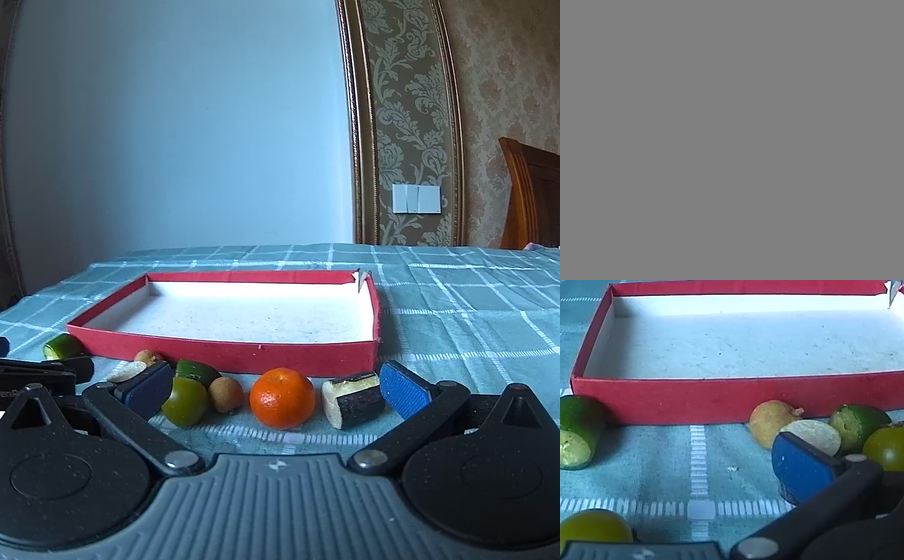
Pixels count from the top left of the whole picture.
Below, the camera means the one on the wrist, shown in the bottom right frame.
Operator: Distance from camera: which is greater, the green round fruit seen at 894,450 or the shallow red box seen at 784,393?
Robot: shallow red box
Operator: How far away does pixel 776,423 sit from the point where this was shot in millimetres? A rough figure will do. Just the number.
Robot: 213
Operator: Tell me how far into the scene pixel 626,466 sits, measured from the camera. (Unit: millimetres) A rough figure will do. Just the number.
Robot: 206
Operator: what's the real distance the green round fruit seen at 894,450 to the shallow red box seen at 784,393
(Unit: millimetres) A rough figure will do. Just the number.
Robot: 74
Operator: What's the range from the camera to pixel 580,467 in millimetres? A rough figure will do. Just the number.
Robot: 199
Operator: How far does pixel 759,459 lie from the point of view of this shot in millimetres? A rough figure will do. Just the number.
Robot: 219
Operator: How far back from the lens is pixel 639,371 in millimetres? A rough figure will do. Just the number.
Robot: 284
